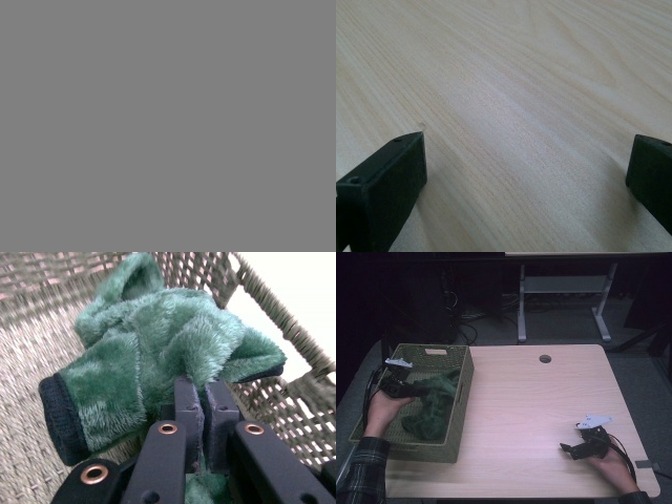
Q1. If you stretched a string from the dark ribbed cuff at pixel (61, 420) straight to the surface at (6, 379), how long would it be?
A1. 143 millimeters

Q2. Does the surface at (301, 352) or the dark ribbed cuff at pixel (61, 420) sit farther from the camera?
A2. The surface at (301, 352)

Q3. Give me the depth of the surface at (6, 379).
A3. 214 millimeters

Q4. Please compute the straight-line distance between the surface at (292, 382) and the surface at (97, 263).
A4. 240 millimeters

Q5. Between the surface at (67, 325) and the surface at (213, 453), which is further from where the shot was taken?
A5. The surface at (67, 325)

